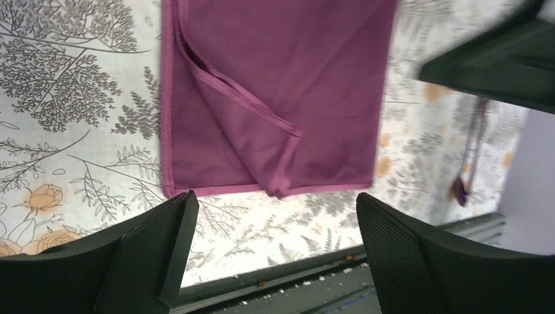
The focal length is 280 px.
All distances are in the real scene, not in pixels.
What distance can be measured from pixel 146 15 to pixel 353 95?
8.67 inches

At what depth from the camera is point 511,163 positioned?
2.237 ft

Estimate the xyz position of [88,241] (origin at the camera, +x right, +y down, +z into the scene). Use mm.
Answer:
(-56, 24, 82)

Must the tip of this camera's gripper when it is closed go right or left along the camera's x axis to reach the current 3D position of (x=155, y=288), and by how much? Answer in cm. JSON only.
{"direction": "left", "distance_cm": 4.2}

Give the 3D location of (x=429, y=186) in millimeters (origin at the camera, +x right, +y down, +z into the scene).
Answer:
(250, 43, 464)

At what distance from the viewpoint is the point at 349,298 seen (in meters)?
0.420

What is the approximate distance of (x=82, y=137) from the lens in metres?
0.197

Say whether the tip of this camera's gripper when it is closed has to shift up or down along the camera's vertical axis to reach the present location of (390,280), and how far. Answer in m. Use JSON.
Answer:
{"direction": "down", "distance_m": 0.026}

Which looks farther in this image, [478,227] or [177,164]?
[478,227]

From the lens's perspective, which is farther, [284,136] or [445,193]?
[445,193]

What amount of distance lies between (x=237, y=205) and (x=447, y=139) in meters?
0.373

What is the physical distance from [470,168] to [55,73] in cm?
61.9

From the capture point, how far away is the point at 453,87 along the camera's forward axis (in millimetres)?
170

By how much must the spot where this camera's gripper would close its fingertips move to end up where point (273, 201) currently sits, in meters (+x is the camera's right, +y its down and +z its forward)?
(-0.003, 0.025, 0.151)

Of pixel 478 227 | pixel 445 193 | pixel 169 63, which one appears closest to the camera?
pixel 169 63

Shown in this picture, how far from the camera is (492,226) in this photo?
0.663 meters

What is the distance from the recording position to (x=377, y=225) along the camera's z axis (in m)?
0.116

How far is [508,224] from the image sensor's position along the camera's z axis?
69.9 centimetres

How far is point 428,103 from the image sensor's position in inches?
15.88

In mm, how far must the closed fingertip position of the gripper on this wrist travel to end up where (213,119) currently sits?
120

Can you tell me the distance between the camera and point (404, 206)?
1.440 ft

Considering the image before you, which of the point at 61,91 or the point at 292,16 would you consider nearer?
the point at 61,91

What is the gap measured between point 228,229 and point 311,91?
164 millimetres

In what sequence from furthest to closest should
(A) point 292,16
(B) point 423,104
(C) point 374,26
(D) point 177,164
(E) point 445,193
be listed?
1. (E) point 445,193
2. (B) point 423,104
3. (C) point 374,26
4. (A) point 292,16
5. (D) point 177,164

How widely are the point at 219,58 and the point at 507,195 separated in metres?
0.794

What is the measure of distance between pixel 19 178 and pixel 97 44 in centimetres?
10.3

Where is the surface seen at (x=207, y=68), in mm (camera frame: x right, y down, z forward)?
(-57, -73, 223)
